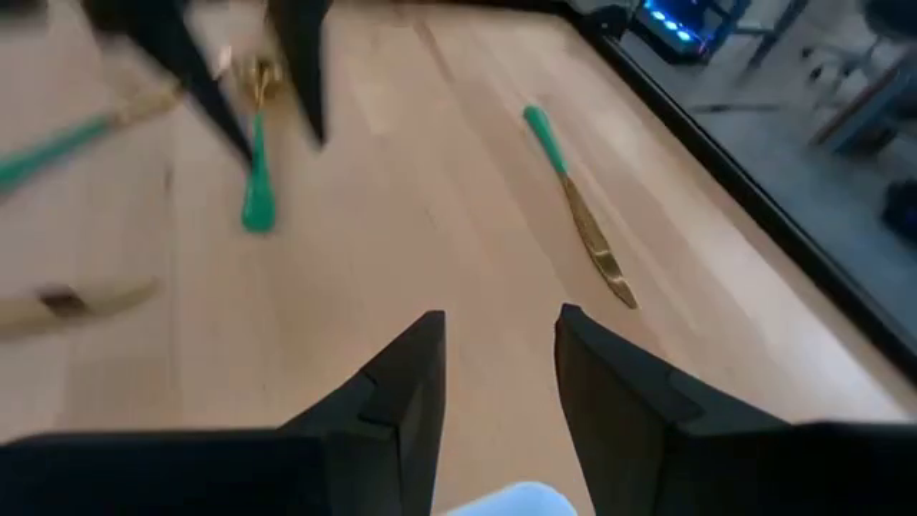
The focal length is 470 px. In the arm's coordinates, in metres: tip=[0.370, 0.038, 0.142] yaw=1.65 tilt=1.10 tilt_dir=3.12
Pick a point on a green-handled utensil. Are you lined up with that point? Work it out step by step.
Green-handled utensil: pixel (536, 116)
Spot straight below the gripper: (421, 504)
Offset right in the picture ≈ 0.094 m
Offset up in the picture ≈ 0.353 m
Picture right, in the arm's axes = (cos(yaw), sin(yaw)) = (cos(1.65), sin(1.65)) = (-0.079, 0.997)
Picture up, in the arm's axes = (-sin(yaw), cos(yaw)) = (-0.997, -0.079)
Move = offset right × picture right + offset up × picture up = 0.094 × (-0.079, 0.997) + 0.353 × (-0.997, -0.079) = (-0.359, 0.066) m
Target = tip + move = (0.370, 0.038) + (-0.359, 0.066) = (0.011, 0.104) m
Distance to move = √((-0.359)² + 0.066²) = 0.365 m
Lined up (within 0.02 m)? 0.365 ≥ 0.02, so no
